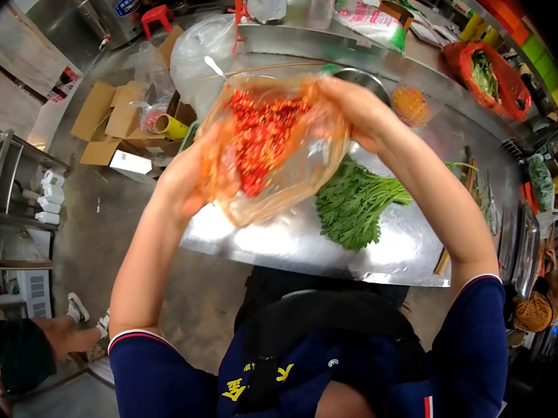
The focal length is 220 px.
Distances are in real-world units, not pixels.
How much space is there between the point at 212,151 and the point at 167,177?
2.20 inches

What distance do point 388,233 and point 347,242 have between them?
21.8 cm

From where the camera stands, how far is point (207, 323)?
1034 millimetres

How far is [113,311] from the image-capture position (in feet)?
0.637

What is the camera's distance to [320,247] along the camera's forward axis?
43.1 centimetres

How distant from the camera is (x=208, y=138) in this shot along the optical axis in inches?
8.86

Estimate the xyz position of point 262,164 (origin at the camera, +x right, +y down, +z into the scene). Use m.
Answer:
(-0.019, -0.052, 0.249)

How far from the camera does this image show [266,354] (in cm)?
19.2

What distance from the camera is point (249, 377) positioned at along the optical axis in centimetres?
16.6

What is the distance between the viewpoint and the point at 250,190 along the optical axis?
0.261 metres

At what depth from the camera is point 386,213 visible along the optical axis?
1.477ft

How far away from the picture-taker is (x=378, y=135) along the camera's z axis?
0.650 feet

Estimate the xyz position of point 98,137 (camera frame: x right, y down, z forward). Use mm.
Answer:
(-1121, -464, 937)

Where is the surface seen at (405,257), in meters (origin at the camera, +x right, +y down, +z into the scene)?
(0.314, 0.118, 0.452)

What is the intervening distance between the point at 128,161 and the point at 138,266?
101.4cm
